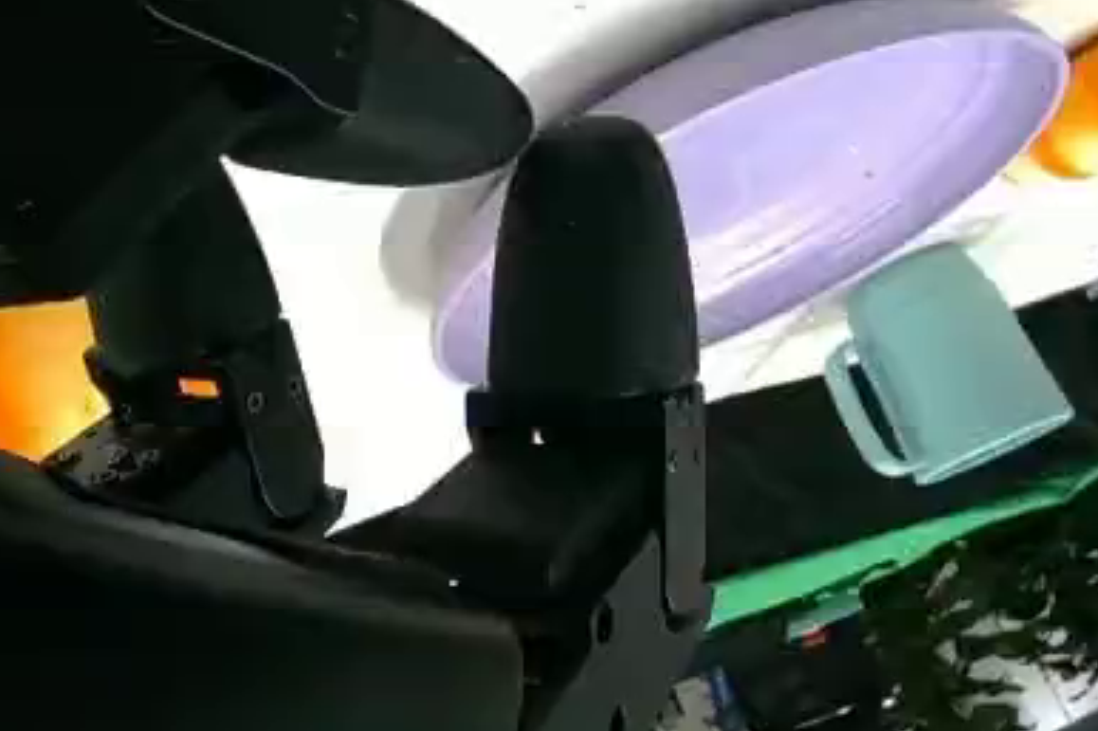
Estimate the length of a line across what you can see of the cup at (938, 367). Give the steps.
True size ≈ 9.4 cm
Edges: (845, 426), (1016, 318)
Size in pixels = √((1016 − 845)² + (426 − 318)²) = 202 px
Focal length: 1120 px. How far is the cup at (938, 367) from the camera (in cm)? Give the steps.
Distance = focal length × true size / size in pixels = 1120 × 9.4 / 202 = 52.1 cm
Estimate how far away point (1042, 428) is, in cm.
49.4
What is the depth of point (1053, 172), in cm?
38.0
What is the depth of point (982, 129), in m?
0.347
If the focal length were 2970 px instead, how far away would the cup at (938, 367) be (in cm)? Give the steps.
Distance = focal length × true size / size in pixels = 2970 × 9.4 / 202 = 138.2 cm
